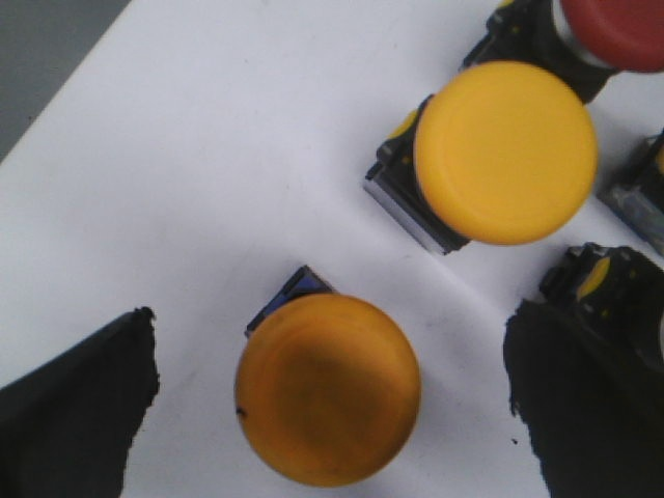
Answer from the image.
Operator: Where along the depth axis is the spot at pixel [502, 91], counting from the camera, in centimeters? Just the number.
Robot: 10.6
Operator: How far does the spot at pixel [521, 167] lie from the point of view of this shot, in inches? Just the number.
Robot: 4.1
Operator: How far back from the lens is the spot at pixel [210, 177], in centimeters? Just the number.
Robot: 17.6
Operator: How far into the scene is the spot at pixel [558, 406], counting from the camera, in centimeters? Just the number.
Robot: 8.8
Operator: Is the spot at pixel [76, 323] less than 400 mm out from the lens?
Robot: Yes.
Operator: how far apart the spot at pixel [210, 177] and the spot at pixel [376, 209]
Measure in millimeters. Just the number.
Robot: 59
